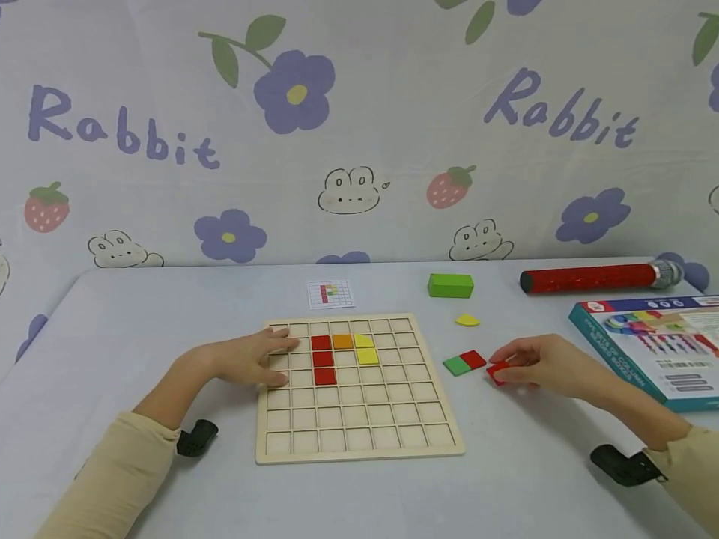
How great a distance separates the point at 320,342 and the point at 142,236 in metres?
0.37

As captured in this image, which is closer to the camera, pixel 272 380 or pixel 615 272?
pixel 272 380

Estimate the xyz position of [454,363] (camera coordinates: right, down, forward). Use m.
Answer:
(0.119, 0.135, 0.525)

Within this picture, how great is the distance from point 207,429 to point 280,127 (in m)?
0.42

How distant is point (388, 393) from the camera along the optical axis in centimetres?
48.0

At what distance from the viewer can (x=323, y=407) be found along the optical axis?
1.498 feet

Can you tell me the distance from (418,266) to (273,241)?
10.12 inches

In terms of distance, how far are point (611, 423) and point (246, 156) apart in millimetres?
574

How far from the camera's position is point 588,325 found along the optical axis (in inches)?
22.72

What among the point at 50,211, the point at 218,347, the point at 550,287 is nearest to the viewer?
the point at 218,347

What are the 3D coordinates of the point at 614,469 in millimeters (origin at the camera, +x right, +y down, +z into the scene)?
(237, 210, 407)

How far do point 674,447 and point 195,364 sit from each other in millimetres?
419

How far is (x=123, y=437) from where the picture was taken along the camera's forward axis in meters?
0.32

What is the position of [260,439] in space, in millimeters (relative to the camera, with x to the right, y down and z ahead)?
(-109, 207, 417)

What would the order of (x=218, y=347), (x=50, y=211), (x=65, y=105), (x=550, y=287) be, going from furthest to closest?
(x=550, y=287), (x=50, y=211), (x=65, y=105), (x=218, y=347)

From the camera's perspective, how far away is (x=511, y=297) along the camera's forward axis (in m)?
0.64

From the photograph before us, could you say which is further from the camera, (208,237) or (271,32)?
(208,237)

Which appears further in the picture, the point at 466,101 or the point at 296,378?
the point at 466,101

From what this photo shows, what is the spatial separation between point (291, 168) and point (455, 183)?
0.842 feet

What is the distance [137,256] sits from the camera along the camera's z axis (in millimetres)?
649

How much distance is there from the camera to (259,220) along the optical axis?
61.9cm

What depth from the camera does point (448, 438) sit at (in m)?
0.44

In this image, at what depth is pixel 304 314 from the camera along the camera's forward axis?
580 millimetres
